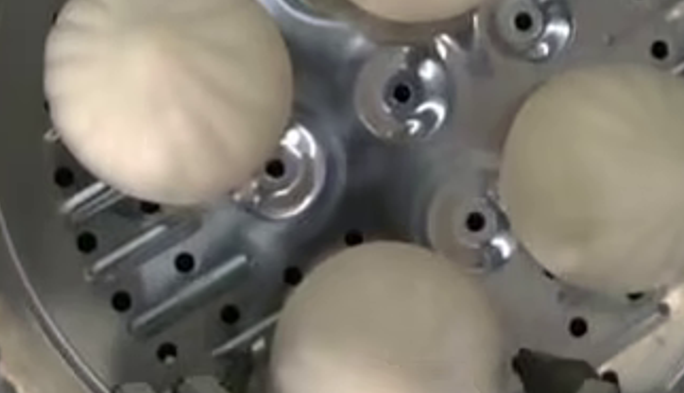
Estimate the camera's range to the surface at (156,260). In cm, please.
23.8 cm
How far off is the surface at (306,262) from the surface at (374,162)? In cm, please.
4.2 cm
What's the depth of the surface at (306,262) in this frame? In cm, please.
24.2 cm
which one closer to camera, the surface at (374,162) or the surface at (219,130)?
the surface at (219,130)
what is distance of the surface at (434,279) to the camera
In cm, please.
23.3 cm
Calculate the distance from the surface at (156,260) to the surface at (219,154). In cm, please.
5.2 cm
How much distance separates the camera from the surface at (455,343)? In cm, please.
22.7 cm
